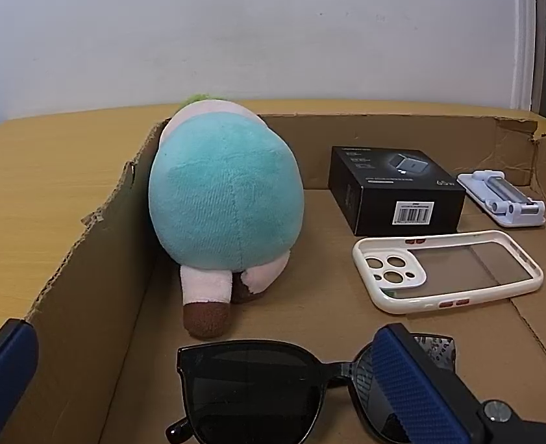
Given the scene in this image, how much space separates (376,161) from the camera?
1.157 ft

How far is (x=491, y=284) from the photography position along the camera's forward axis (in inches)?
10.41

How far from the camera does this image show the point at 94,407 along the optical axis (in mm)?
151

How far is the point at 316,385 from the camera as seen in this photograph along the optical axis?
160 millimetres

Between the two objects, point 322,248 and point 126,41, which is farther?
point 126,41

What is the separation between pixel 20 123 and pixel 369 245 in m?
0.79

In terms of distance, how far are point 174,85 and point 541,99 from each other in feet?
3.14

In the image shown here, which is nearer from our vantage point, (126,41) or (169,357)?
(169,357)

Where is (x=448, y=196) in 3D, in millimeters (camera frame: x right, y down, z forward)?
(149, -20, 316)

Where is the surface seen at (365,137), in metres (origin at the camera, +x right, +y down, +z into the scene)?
(0.095, -0.084, 0.394)

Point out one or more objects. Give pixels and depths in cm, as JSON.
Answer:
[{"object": "shallow cardboard box", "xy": [85, 263], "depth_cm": 15.8}, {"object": "white phone case", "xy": [448, 269], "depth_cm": 28.3}, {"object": "pale blue phone stand", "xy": [503, 198], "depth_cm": 34.6}, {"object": "teal plush toy", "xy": [224, 204], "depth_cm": 21.0}, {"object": "black carton", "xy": [393, 187], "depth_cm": 30.7}]

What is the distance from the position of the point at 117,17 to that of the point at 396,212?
71.6cm

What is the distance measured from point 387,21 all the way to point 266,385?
85.4 centimetres

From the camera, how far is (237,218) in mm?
213

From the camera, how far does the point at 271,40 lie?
0.79 metres

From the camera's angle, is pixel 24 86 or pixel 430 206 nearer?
pixel 430 206

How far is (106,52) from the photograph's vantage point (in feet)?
2.46

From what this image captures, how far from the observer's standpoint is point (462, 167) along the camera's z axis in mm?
417
